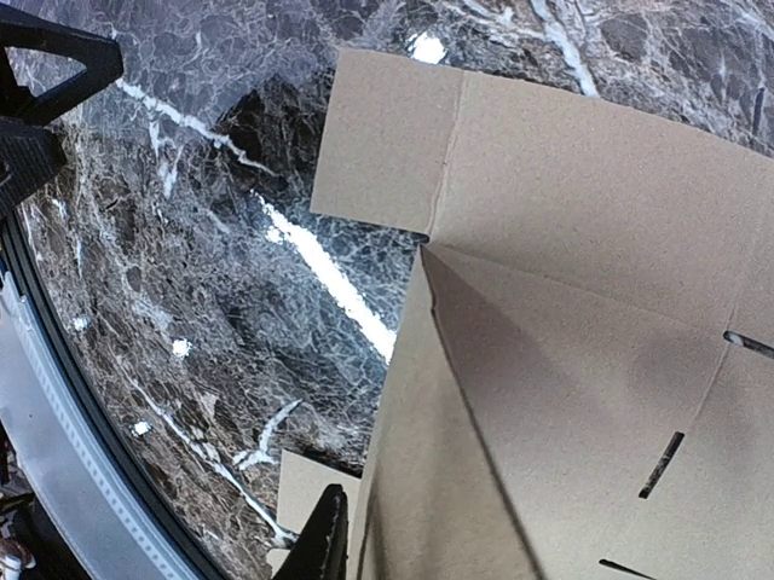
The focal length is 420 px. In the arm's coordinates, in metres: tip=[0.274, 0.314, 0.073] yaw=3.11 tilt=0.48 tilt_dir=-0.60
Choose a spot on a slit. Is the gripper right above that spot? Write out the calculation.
Slit: at (679, 435)
Where the gripper would land: (439, 409)
Gap right in the picture ≈ 0.088 m
Gap up in the picture ≈ -0.002 m
Picture right, in the arm's axes = (cos(yaw), sin(yaw)) = (cos(3.11), sin(3.11)) = (-1.000, 0.032)
Picture up, in the arm's axes = (-sin(yaw), cos(yaw)) = (-0.032, -1.000)
Move = gap right × picture right + gap up × picture up = 0.088 × (-1.000, 0.032) + (-0.002) × (-0.032, -1.000) = (-0.088, 0.005) m
New position = tip + move = (0.274, 0.314) + (-0.088, 0.005) = (0.186, 0.319) m
Distance to move = √((-0.088)² + 0.005²) = 0.088 m
Lined up (within 0.02 m)? 0.088 ≥ 0.02, so no
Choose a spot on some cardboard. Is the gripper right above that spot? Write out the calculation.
Cardboard: at (589, 265)
Where the gripper would land: (439, 409)
Gap right in the picture ≈ 0.046 m
Gap up in the picture ≈ 0.054 m
Picture right, in the arm's axes = (cos(yaw), sin(yaw)) = (cos(3.11), sin(3.11)) = (-1.000, 0.032)
Picture up, in the arm's axes = (-sin(yaw), cos(yaw)) = (-0.032, -1.000)
Move = gap right × picture right + gap up × picture up = 0.046 × (-1.000, 0.032) + 0.054 × (-0.032, -1.000) = (-0.048, -0.053) m
New position = tip + move = (0.274, 0.314) + (-0.048, -0.053) = (0.226, 0.261) m
Distance to move = √((-0.048)² + (-0.053)²) = 0.072 m
Lined up (within 0.02 m)? 0.072 ≥ 0.02, so no
